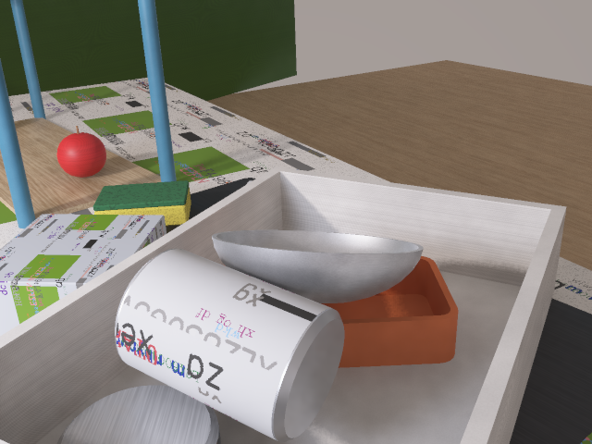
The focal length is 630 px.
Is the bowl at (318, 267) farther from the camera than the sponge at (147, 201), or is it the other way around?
The sponge.
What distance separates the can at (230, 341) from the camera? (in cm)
31.3 cm.
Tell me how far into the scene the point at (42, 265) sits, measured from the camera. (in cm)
46.7 cm.
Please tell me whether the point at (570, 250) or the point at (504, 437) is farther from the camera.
The point at (570, 250).
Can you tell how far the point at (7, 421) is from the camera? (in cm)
35.3 cm.
